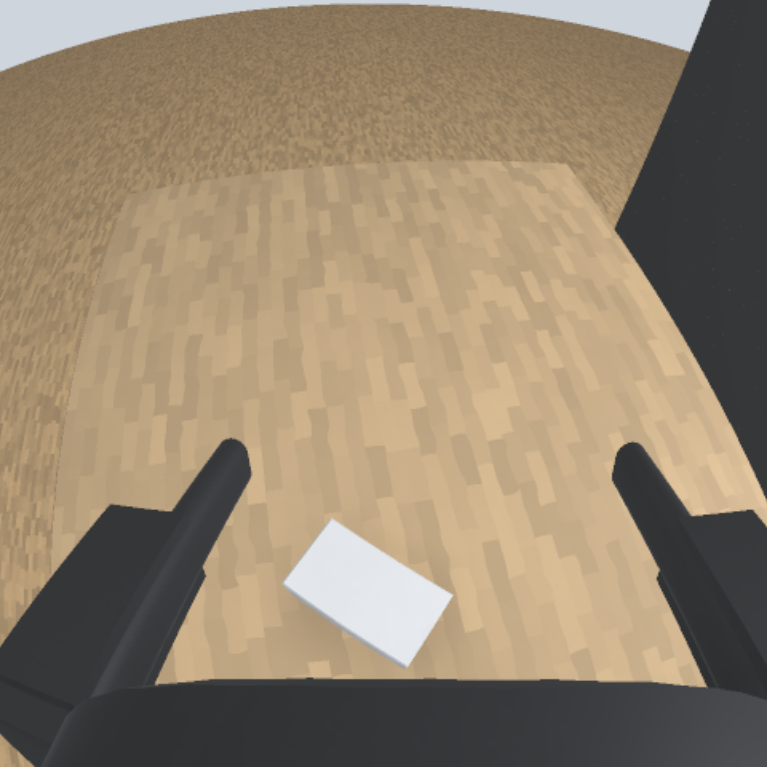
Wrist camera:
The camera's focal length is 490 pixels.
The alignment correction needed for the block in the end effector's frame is 4.0 centimeters to the left and 15.5 centimeters down.
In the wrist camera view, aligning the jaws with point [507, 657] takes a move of 4.7 centimeters to the right and 22.1 centimeters down.
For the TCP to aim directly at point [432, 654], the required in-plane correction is 0.3 centimeters to the left and 21.4 centimeters down.
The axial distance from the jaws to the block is 10.5 centimeters.
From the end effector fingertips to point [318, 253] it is 41.6 centimeters.
